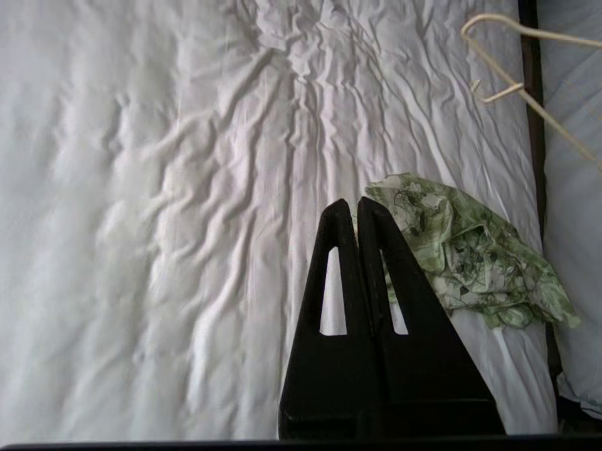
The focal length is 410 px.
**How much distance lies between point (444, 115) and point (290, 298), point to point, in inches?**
20.0 in

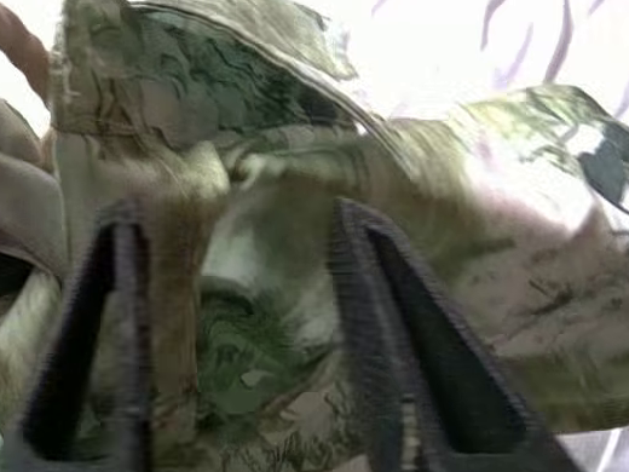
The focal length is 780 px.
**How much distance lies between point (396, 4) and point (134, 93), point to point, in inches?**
19.3 in

